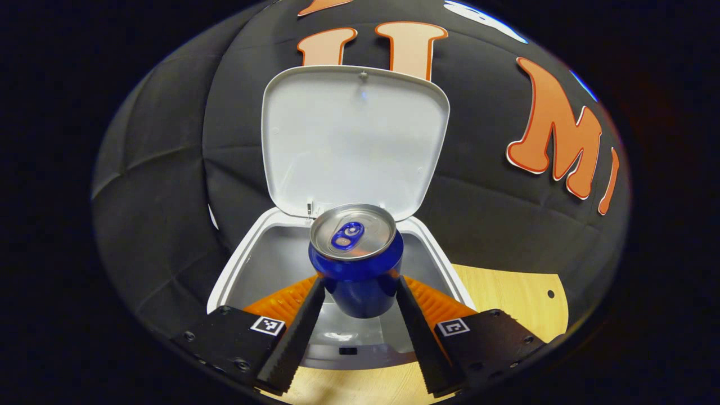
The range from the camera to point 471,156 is 31.7 cm.
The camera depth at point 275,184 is 23.7 cm.
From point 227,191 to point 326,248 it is 57.9 cm.
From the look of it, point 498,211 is 36.2 cm from the camera.
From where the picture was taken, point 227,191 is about 48.6 cm away.
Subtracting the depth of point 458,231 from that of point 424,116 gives -23.3 cm.
